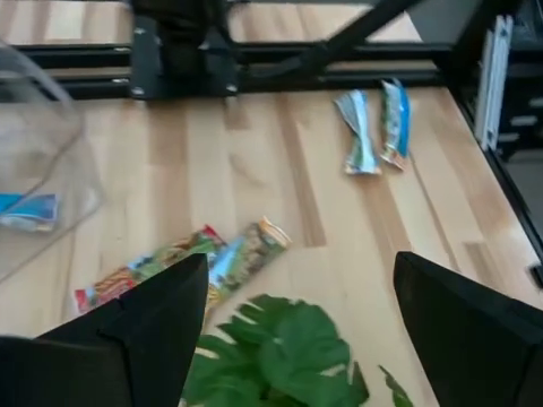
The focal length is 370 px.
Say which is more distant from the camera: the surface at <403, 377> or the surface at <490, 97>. Ranking the surface at <403, 377> and the surface at <490, 97> by depth, the farther comes out as the surface at <490, 97>.
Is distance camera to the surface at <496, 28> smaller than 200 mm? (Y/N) N
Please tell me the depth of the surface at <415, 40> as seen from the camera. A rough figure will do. The surface at <415, 40> lies at roughly 523 mm from the camera.
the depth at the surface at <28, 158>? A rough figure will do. The photo places the surface at <28, 158> at a depth of 382 mm.
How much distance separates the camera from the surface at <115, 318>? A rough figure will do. The surface at <115, 318> is at a depth of 66 mm.
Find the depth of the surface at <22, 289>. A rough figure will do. The photo places the surface at <22, 289> at a depth of 317 mm.
